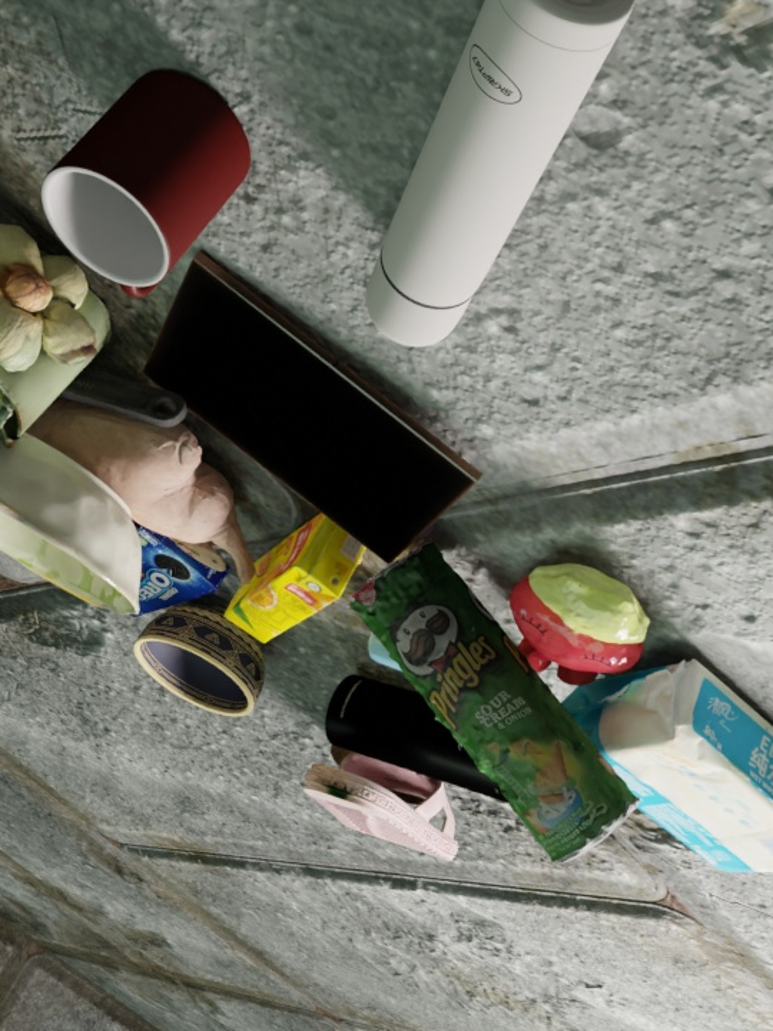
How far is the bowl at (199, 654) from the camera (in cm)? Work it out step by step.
Edge pixels: (146, 624), (254, 706)
Physical size parallel to the image plane ≈ 11.5 cm
Size in the image = √((254 − 146)² + (706 − 624)²) = 136 px
Focal length ≈ 1310 px
Distance = focal length × physical size ÷ size in the image = 1310 × 11.5 ÷ 136 = 110.8 cm
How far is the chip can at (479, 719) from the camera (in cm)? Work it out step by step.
Edge pixels: (385, 570), (602, 840)
Physical size parallel to the image plane ≈ 22.6 cm
Size in the image = √((602 − 385)² + (840 − 570)²) = 346 px
Distance = focal length × physical size ÷ size in the image = 1310 × 22.6 ÷ 346 = 85.6 cm
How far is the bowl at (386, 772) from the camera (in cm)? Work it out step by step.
Edge pixels: (331, 749), (439, 789)
Physical size parallel to the image plane ≈ 10.3 cm
Size in the image = √((439 − 331)² + (789 − 749)²) = 115 px
Distance = focal length × physical size ÷ size in the image = 1310 × 10.3 ÷ 115 = 117.3 cm
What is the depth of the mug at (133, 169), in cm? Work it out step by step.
Edge pixels: (219, 92), (76, 259)
Physical size parallel to the image plane ≈ 11.3 cm
Size in the image = √((219 − 76)² + (259 − 92)²) = 220 px
Distance = focal length × physical size ÷ size in the image = 1310 × 11.3 ÷ 220 = 67.3 cm
